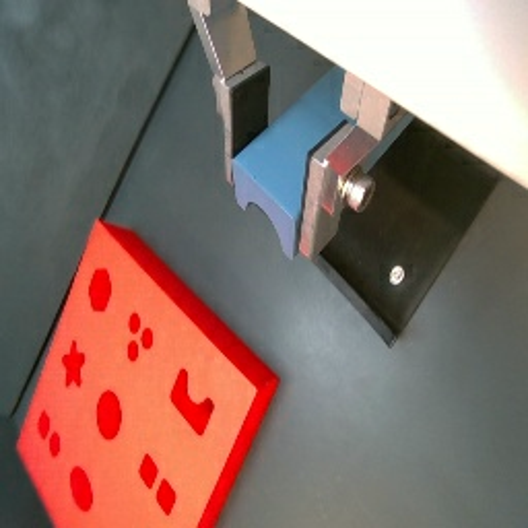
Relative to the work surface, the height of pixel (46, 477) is 5.0cm.
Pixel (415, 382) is 0.0cm above the work surface.
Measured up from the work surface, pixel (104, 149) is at 2.7cm.
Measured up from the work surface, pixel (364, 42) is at 21.0cm.
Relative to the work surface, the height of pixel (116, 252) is 5.0cm.
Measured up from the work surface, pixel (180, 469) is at 5.0cm.
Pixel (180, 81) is 0.0cm above the work surface.
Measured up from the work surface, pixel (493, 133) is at 20.9cm.
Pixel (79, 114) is 5.4cm above the work surface.
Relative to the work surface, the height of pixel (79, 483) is 4.0cm.
